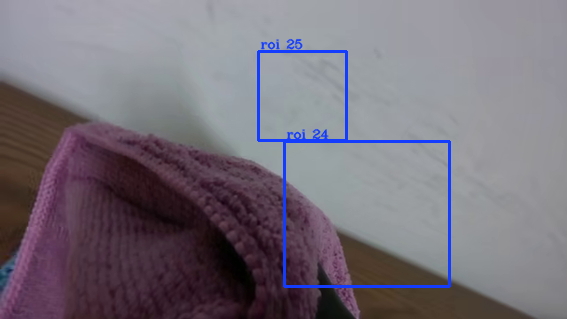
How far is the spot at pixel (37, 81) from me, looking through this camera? 262 mm
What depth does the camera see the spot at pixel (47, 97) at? 266 mm
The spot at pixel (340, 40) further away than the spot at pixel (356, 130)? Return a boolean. false
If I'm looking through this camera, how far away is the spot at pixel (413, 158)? 322 mm
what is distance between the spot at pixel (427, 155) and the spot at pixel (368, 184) 75 mm
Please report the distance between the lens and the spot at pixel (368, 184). 353 mm
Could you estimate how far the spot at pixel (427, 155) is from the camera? 319 mm
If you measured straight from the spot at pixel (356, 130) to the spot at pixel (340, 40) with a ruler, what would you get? 96 mm
